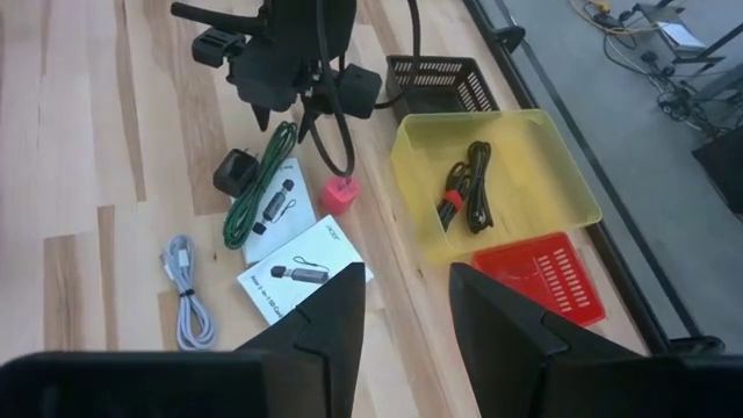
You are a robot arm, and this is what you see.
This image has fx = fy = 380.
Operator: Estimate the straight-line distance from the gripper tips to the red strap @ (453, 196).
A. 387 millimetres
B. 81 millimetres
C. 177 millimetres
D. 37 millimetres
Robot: A.
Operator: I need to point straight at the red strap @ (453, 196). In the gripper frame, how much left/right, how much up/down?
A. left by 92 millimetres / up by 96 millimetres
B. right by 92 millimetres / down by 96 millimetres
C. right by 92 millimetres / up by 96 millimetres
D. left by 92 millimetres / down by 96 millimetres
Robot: B.
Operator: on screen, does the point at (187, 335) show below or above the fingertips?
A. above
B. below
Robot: B.
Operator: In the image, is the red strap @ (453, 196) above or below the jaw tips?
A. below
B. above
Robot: B.
